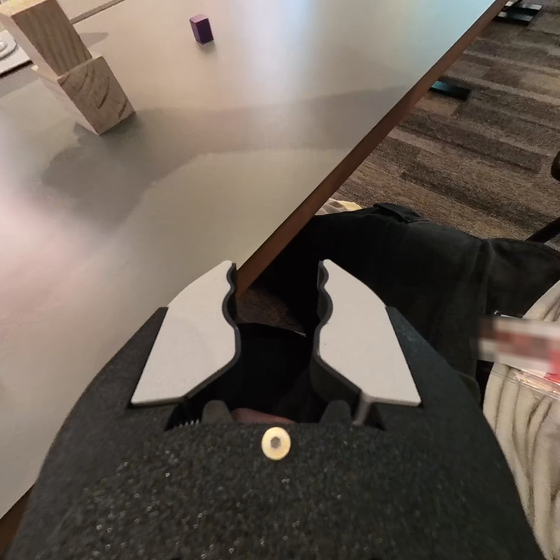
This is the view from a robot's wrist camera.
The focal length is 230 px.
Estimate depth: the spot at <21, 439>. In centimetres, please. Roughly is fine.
13 cm.
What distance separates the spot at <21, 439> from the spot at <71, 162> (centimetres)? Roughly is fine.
24 cm.
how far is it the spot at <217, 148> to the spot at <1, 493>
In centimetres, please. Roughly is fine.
27 cm.
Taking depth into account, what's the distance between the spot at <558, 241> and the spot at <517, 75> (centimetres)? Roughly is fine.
122 cm.
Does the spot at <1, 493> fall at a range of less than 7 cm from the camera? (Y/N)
N.
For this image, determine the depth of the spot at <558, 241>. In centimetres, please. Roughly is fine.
94 cm.
